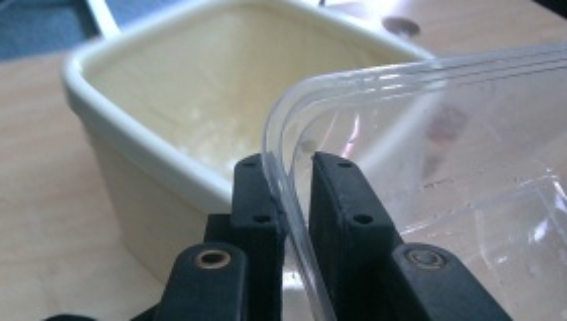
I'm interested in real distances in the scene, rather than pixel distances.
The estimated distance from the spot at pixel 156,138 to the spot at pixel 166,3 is 70.6 inches.
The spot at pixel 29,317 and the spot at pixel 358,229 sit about 10.6 inches from each other.
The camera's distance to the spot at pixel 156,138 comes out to 7.2 inches.
